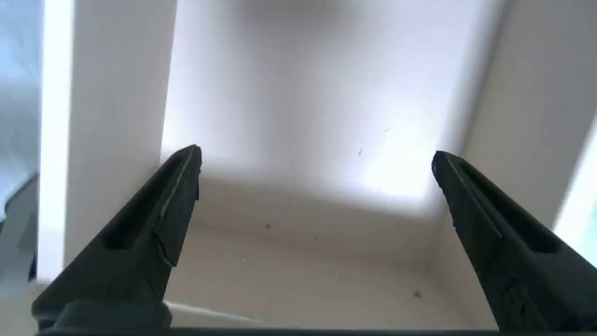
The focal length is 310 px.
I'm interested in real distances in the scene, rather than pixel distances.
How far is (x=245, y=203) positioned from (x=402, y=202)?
18.1cm

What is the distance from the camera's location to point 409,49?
31.3 cm

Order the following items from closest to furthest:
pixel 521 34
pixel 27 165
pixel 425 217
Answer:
pixel 521 34 → pixel 425 217 → pixel 27 165

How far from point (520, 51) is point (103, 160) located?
0.355 metres

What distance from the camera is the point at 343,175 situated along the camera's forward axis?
345mm

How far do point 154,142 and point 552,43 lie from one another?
358mm

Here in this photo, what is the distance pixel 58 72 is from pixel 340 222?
28.9cm

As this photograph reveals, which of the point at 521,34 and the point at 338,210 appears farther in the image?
the point at 338,210

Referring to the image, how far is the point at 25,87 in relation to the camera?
0.708m

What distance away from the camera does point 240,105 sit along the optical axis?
333 millimetres

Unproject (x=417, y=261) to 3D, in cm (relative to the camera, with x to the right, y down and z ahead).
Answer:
(14.1, 11.0, 35.3)

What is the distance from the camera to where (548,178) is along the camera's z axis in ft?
0.665

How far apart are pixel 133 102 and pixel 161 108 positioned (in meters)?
0.051

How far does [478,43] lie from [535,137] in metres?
0.134

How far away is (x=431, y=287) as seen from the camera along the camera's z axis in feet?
1.017

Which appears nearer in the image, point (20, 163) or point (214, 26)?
point (214, 26)

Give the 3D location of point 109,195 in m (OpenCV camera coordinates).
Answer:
(-0.160, 0.024, 0.260)

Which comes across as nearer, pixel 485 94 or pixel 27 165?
pixel 485 94

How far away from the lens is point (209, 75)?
0.325m

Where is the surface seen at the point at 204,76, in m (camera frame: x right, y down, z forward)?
(-0.097, -0.097, 0.324)

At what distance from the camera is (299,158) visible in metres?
0.344

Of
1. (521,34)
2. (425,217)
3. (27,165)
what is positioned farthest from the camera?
(27,165)

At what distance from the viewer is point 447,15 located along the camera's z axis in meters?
0.303
